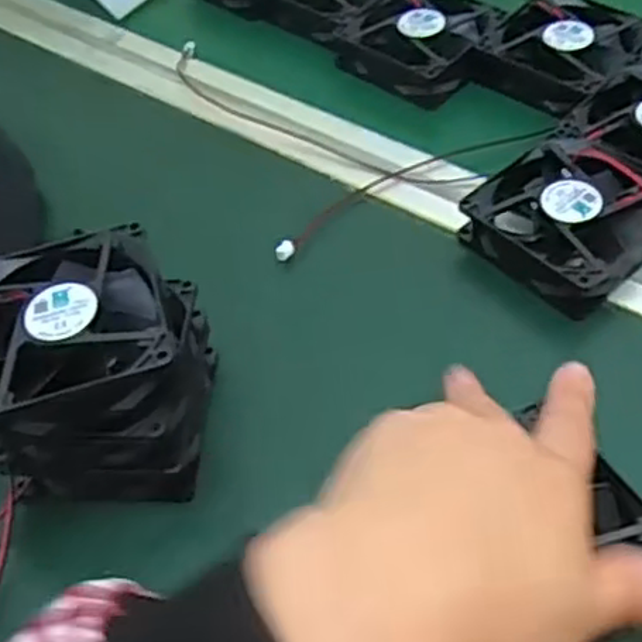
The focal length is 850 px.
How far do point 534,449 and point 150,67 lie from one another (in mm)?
393

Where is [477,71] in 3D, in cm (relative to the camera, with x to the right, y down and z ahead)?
(9.2, -14.7, 50.0)

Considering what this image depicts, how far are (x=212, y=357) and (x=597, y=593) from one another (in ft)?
0.680

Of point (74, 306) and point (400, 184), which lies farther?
point (400, 184)

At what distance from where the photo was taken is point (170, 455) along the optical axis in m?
0.346

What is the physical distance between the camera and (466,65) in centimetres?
49.8

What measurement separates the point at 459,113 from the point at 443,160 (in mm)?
50

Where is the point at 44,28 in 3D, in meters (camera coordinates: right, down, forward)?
(-0.193, -0.204, 0.595)

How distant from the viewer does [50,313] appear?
0.337m

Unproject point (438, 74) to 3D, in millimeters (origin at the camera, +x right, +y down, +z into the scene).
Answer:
(69, -145, 498)

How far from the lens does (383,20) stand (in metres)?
0.532

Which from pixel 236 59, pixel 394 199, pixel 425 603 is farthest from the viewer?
pixel 236 59

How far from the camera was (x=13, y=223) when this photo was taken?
0.449 m

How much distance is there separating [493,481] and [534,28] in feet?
1.157

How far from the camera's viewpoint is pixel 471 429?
0.869 feet

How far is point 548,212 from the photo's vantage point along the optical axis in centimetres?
41.1

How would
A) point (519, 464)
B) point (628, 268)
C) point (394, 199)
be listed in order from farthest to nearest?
point (394, 199) > point (628, 268) > point (519, 464)

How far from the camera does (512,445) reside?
0.264 metres

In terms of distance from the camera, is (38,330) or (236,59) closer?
(38,330)

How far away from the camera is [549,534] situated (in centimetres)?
24.9

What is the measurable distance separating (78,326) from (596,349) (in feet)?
0.785

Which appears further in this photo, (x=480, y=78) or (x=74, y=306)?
(x=480, y=78)

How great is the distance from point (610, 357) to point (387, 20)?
0.852 feet
